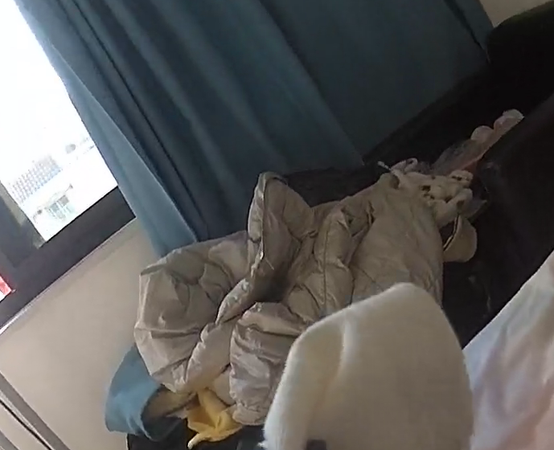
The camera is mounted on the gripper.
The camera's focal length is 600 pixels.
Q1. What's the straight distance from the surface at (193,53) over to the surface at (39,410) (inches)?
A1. ~40.6 inches

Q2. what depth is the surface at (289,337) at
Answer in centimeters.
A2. Roughly 109.1 centimeters.

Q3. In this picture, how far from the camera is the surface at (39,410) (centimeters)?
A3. Depth: 147.6 centimeters.

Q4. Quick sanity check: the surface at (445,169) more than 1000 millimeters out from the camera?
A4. yes

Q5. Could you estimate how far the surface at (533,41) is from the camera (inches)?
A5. The depth is 61.0 inches.

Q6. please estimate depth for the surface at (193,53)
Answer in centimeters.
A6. Maybe 151.7 centimeters.

